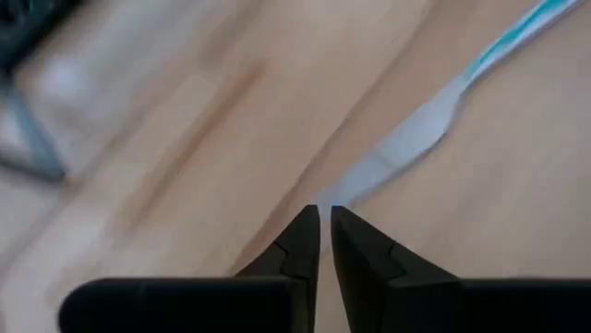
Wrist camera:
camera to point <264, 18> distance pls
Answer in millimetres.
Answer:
about 211 millimetres
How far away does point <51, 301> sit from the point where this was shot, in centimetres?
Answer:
about 18.1 centimetres
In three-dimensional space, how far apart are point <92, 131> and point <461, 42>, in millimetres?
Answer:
about 261 millimetres
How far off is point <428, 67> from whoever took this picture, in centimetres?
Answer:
about 15.0 centimetres
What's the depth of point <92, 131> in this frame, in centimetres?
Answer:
about 23.4 centimetres
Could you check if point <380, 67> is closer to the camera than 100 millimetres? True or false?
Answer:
false
